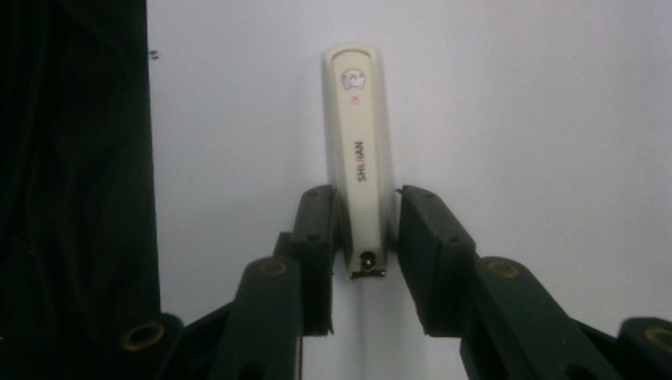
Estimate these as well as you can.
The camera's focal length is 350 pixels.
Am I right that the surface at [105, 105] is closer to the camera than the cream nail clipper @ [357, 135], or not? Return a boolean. False
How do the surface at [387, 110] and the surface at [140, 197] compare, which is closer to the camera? Pretty sure it's the surface at [387, 110].
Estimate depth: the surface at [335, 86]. Roughly 9.9 centimetres from the viewpoint.
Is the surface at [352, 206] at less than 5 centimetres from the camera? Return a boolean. False
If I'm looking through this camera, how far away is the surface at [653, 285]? 11.1 centimetres.
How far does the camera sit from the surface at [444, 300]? 7.2 centimetres.
